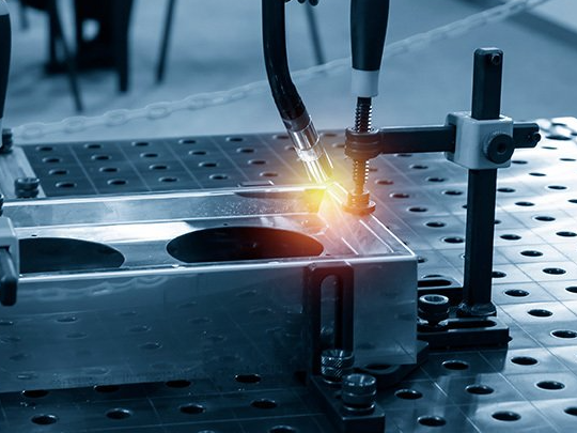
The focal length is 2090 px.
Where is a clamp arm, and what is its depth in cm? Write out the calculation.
Position in the image: (423, 139)
Edge pixels: (346, 143), (539, 133)
Span in pixels = √((539 - 346)² + (143 - 133)²) = 193 px
Real span ≈ 17.2 cm
Depth = focal length · real span / span in pixels = 2090 · 17.2 / 193 = 186.3 cm
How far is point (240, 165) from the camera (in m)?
2.367
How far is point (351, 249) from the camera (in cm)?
178.2
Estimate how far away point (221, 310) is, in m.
1.720
